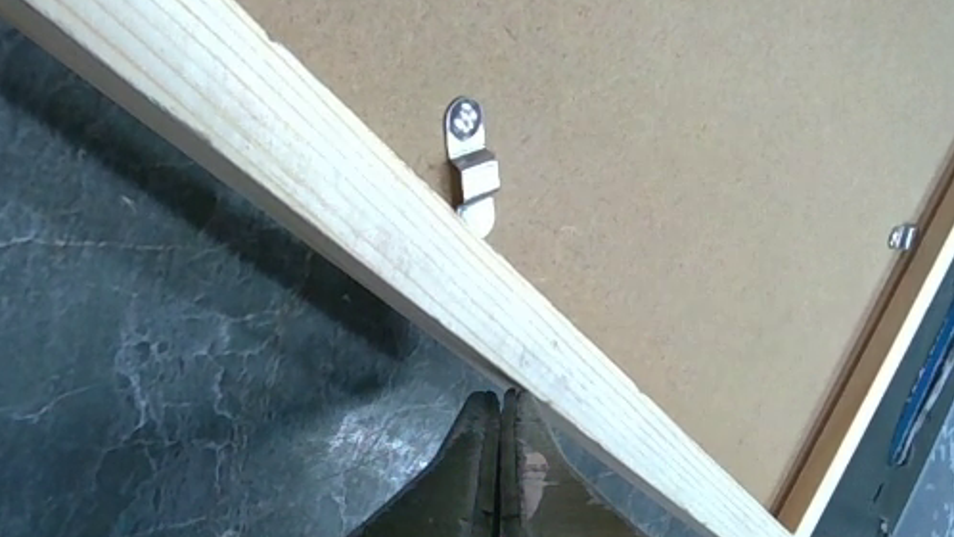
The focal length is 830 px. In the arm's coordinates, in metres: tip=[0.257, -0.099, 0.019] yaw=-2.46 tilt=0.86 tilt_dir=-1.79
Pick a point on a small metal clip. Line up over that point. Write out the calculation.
Small metal clip: pixel (472, 160)
Spot straight below the gripper: (448, 383)
Gap right in the image ≈ 0.001 m
Gap up in the image ≈ 0.044 m
Image right, in the arm's axes = (cos(yaw), sin(yaw)) = (cos(-2.46), sin(-2.46)) = (-0.777, -0.630)
Image up, in the arm's axes = (-sin(yaw), cos(yaw)) = (0.630, -0.777)
Move = gap right × image right + gap up × image up = 0.001 × (-0.777, -0.630) + 0.044 × (0.630, -0.777) = (0.027, -0.035) m
New position = tip + move = (0.257, -0.099) + (0.027, -0.035) = (0.284, -0.134) m
Length of the move = √(0.027² + (-0.035)²) = 0.044 m
Lined up to begin with (within 0.02 m)? 0.044 ≥ 0.02, so no
